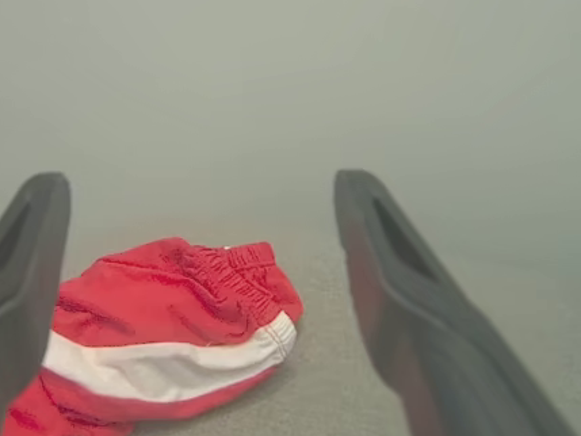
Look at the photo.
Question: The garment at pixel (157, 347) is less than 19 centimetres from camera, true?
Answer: no

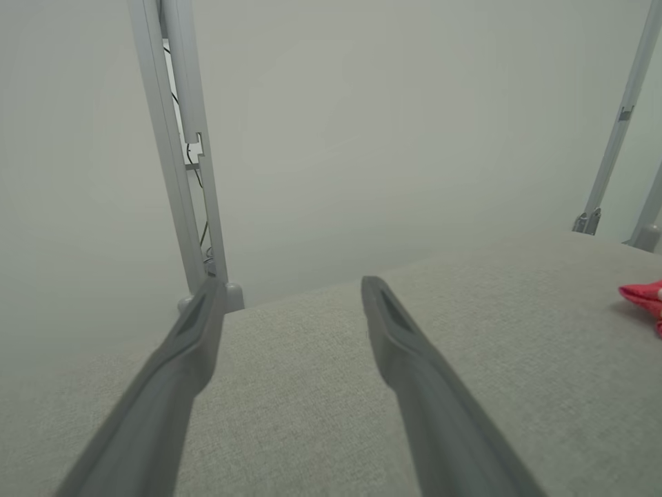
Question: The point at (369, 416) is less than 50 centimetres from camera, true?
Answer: yes

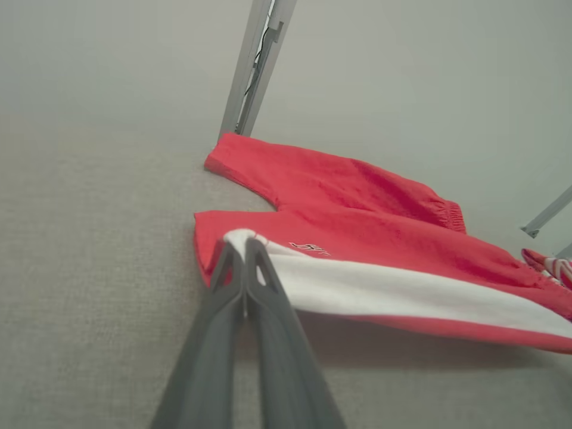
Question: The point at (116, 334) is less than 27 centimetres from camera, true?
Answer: yes

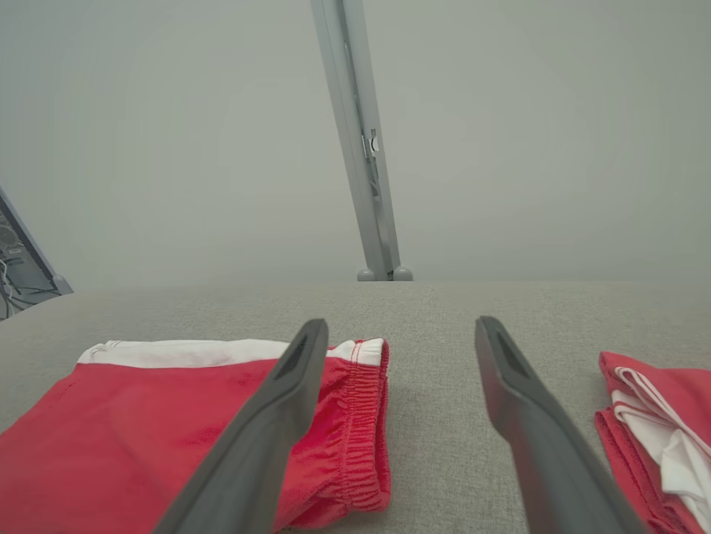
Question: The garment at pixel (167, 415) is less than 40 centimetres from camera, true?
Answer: yes

